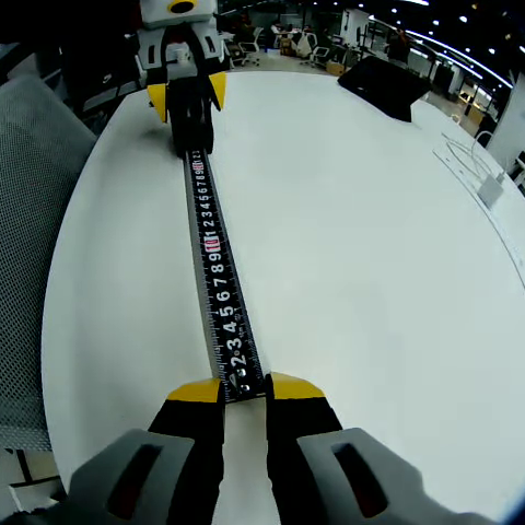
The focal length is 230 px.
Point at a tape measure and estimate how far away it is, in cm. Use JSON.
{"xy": [235, 363], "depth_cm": 12.1}
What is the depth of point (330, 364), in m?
0.13
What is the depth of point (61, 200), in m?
0.23
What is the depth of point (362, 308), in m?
0.15
